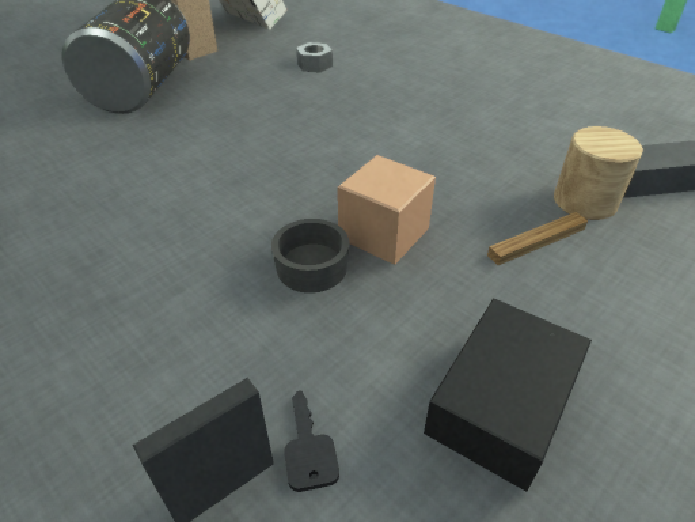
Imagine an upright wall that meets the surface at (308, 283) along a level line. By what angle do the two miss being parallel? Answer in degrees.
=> Around 4°
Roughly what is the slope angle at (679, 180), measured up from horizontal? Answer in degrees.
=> Around 90°
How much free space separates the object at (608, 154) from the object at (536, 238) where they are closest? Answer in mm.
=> Around 4 mm
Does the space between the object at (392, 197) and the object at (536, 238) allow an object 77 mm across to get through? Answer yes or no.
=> No
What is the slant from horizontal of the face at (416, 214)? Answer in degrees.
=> Around 90°
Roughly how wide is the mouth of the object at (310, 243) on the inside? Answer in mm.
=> Around 38 mm
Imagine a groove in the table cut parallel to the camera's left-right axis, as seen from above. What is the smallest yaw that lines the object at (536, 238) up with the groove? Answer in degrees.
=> Around 28°
